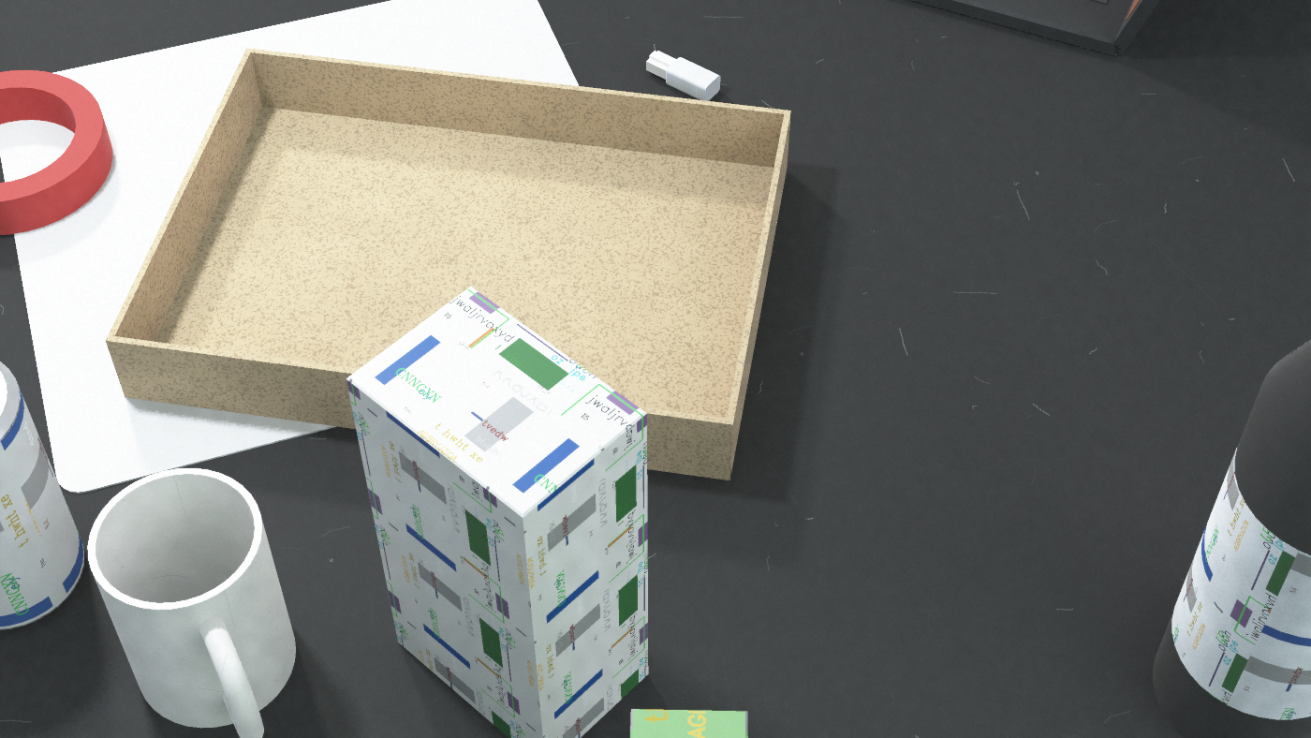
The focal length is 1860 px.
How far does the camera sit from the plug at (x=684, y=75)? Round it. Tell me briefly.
About 105 centimeters from the camera.

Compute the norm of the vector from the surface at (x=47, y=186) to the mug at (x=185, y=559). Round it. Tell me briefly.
About 27 centimeters apart.

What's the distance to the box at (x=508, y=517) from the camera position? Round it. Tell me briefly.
Estimated at 65 centimeters.

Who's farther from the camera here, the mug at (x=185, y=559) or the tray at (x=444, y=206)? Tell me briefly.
The more distant is the tray.

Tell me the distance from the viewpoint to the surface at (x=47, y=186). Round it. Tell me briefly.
Somewhere near 97 centimeters.

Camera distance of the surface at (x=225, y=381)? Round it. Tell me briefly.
Close to 89 centimeters.

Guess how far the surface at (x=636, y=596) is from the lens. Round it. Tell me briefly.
It's roughly 75 centimeters from the lens.

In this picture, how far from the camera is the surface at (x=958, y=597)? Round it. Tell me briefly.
It's 84 centimeters away.

